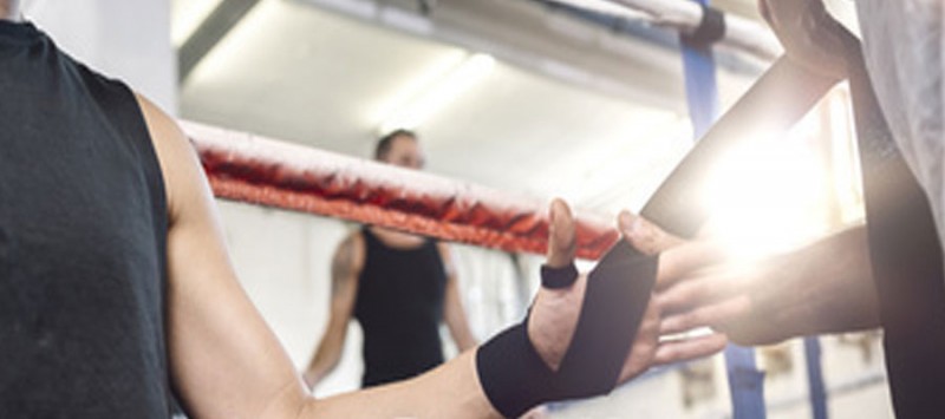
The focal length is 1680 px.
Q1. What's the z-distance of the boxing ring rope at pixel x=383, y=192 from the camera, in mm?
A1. Roughly 3564 millimetres from the viewpoint.

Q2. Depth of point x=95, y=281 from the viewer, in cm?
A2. Its depth is about 261.9 centimetres.

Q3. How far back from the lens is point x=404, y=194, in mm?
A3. About 3583 millimetres.

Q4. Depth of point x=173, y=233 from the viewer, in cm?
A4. I'd say 283.3 centimetres.

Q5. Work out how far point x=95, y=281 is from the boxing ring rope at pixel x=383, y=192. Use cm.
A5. About 103.7 centimetres.

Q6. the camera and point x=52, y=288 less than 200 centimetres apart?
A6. No

